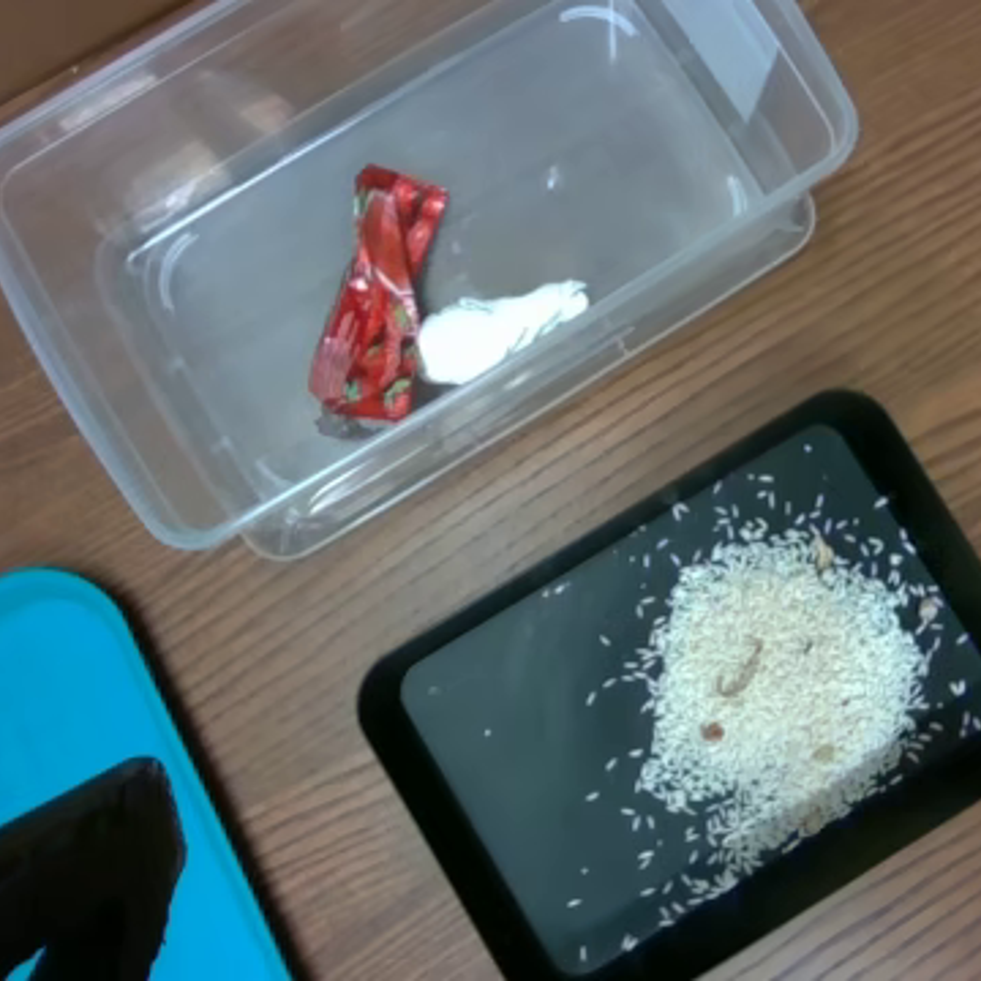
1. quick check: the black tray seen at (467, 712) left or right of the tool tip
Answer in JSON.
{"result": "left"}
